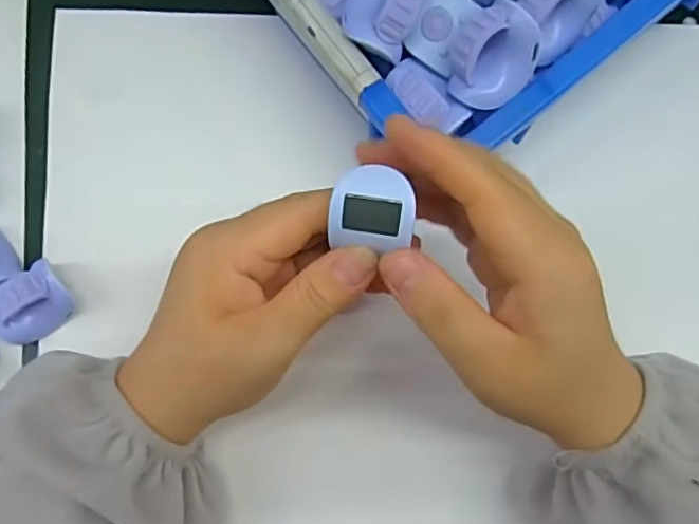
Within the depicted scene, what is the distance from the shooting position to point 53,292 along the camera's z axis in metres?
0.283

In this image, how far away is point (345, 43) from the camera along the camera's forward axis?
27.2cm

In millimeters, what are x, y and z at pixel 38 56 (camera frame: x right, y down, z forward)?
(-166, -107, 331)

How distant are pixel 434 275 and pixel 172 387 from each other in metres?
0.108

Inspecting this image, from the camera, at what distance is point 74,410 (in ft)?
0.718

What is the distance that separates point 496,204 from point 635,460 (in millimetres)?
112

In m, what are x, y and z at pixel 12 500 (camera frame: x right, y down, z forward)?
(-0.132, 0.094, 0.218)

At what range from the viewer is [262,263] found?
8.73 inches

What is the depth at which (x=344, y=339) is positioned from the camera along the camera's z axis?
0.996ft

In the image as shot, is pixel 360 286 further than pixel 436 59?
No

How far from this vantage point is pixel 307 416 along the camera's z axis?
303 millimetres

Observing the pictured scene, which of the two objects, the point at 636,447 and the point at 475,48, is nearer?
the point at 636,447

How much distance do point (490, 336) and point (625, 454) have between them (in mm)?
77

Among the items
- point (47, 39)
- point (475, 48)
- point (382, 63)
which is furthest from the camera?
point (47, 39)

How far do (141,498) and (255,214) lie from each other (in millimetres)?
116

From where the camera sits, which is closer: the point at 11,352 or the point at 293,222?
the point at 293,222

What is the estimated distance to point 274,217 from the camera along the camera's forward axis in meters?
0.224

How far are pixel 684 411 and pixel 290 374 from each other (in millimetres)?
180

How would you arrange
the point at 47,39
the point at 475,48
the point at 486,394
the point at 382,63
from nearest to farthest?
1. the point at 486,394
2. the point at 475,48
3. the point at 382,63
4. the point at 47,39

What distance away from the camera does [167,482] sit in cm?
22.9

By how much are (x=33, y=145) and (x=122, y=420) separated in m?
0.175

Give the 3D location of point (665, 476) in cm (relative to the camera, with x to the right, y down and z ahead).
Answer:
(11.7, 8.1, 20.9)

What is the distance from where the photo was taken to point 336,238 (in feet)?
0.718
